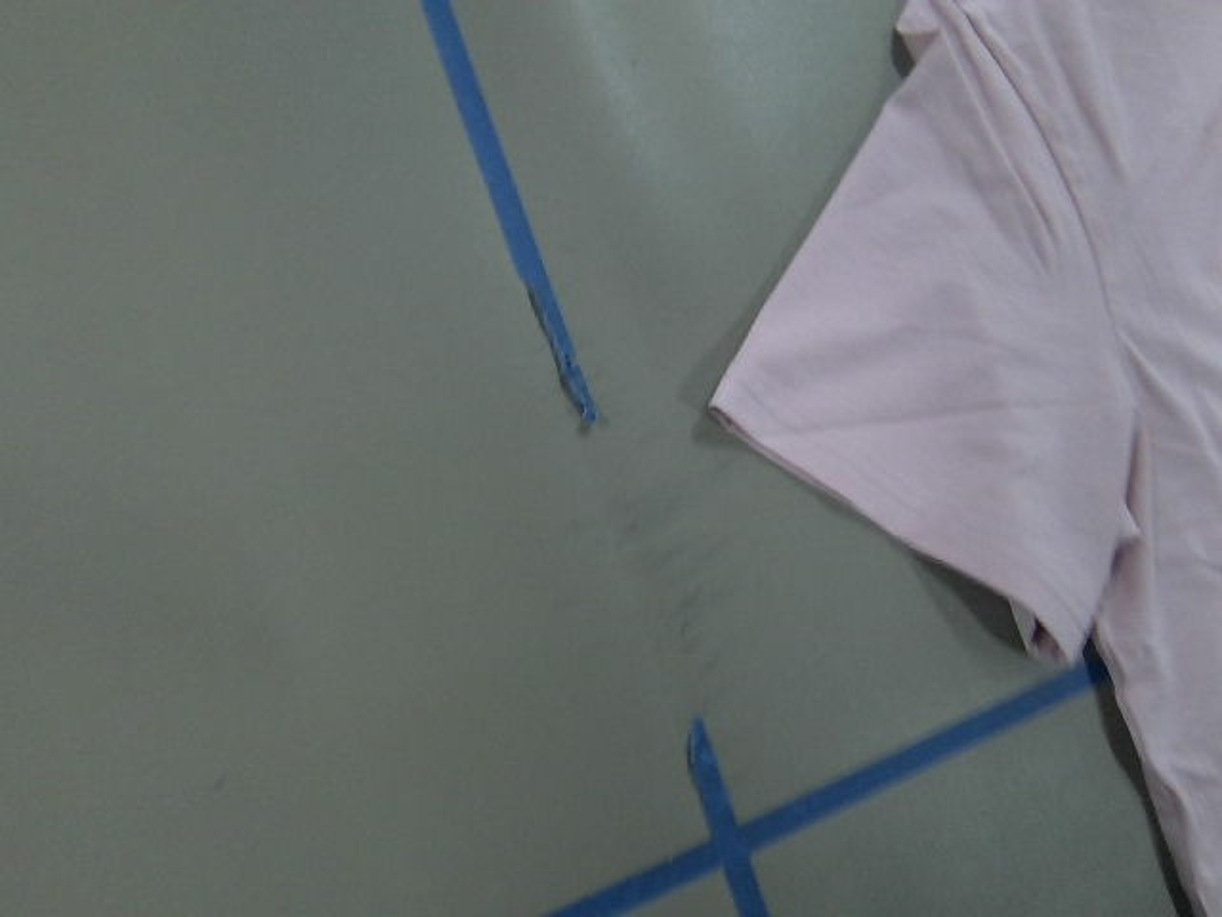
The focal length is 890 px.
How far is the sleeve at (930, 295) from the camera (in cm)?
36.1
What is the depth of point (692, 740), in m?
0.300
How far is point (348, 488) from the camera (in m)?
0.290
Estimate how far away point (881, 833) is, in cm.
30.9
